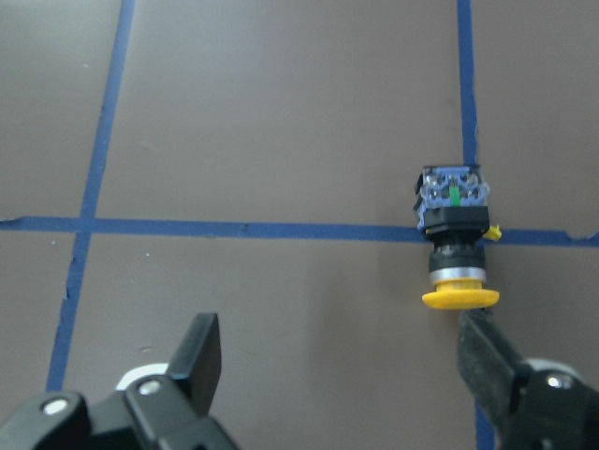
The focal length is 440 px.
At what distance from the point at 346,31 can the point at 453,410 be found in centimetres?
24.7

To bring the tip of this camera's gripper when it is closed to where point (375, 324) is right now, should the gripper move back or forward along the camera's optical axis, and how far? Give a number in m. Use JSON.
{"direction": "forward", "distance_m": 0.090}

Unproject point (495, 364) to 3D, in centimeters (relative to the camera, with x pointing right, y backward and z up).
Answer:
(5.2, -12.0, -3.9)

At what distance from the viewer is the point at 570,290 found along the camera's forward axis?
0.820 ft

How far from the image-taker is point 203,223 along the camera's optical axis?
0.27 m

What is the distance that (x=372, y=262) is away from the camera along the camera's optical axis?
0.26m

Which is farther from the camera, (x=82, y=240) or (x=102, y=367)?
(x=82, y=240)

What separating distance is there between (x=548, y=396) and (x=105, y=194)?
0.856 ft

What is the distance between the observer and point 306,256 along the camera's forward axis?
0.26m

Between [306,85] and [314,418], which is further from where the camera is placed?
[306,85]

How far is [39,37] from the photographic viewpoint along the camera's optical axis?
30.9 centimetres

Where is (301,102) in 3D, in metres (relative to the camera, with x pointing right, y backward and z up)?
(-0.004, -0.288, 0.079)

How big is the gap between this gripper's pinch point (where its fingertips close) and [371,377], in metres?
0.10

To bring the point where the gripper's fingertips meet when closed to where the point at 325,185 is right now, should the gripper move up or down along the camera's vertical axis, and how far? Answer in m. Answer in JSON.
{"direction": "up", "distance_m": 0.062}

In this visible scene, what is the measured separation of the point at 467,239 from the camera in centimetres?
23.3

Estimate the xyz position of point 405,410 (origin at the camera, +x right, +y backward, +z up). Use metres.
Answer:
(0.053, -0.236, -0.101)

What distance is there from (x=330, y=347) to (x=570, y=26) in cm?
26.6

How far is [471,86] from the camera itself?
28.6 centimetres

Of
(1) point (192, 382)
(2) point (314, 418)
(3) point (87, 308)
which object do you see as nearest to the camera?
(1) point (192, 382)

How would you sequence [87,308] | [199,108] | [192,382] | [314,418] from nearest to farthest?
1. [192,382]
2. [314,418]
3. [87,308]
4. [199,108]

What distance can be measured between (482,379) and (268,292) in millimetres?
146

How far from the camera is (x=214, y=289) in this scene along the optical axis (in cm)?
25.8

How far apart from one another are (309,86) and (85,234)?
6.71 inches

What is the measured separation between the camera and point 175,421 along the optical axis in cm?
8.8

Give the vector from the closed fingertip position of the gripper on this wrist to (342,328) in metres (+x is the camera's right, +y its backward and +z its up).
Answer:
(0.008, -0.090, -0.021)

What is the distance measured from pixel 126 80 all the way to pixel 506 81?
0.832 feet

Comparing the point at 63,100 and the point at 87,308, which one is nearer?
the point at 87,308
